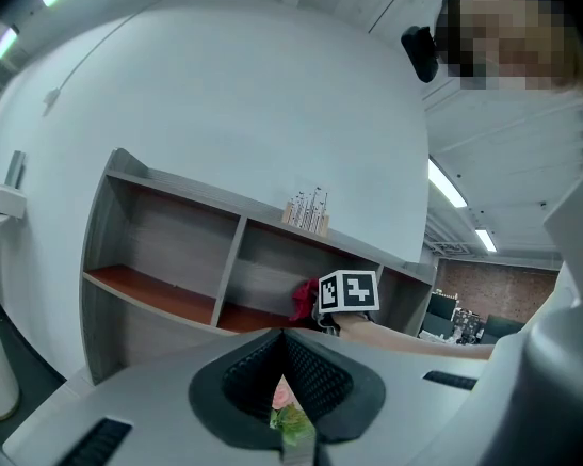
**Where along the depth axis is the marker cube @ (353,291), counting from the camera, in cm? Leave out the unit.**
23

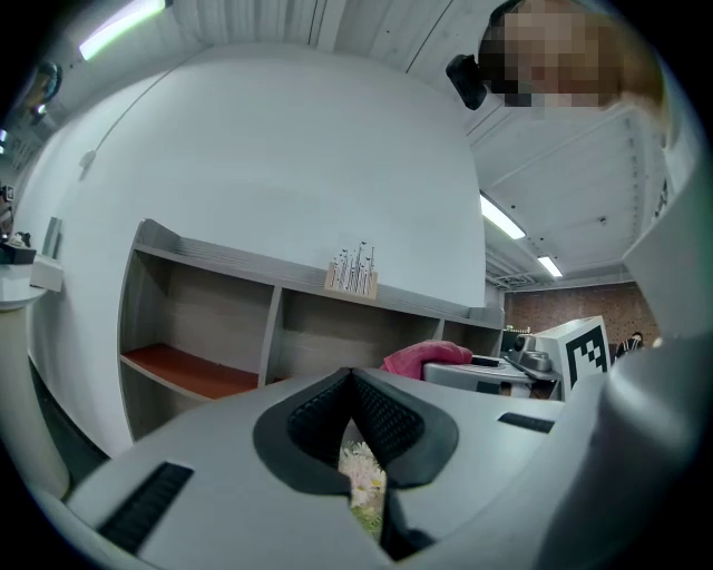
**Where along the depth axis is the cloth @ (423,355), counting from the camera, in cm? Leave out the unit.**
15

